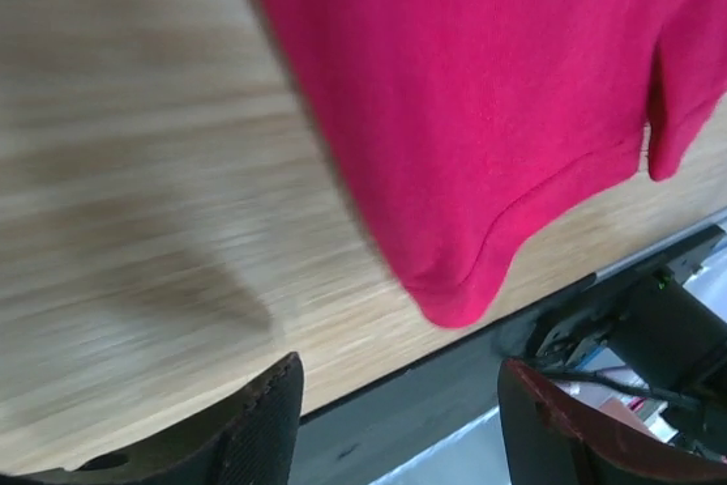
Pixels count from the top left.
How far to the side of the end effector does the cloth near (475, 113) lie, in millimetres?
18 mm right.
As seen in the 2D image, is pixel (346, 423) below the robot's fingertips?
Yes.
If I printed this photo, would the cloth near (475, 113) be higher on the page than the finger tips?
Yes.
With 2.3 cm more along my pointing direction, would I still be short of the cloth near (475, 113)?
Yes.
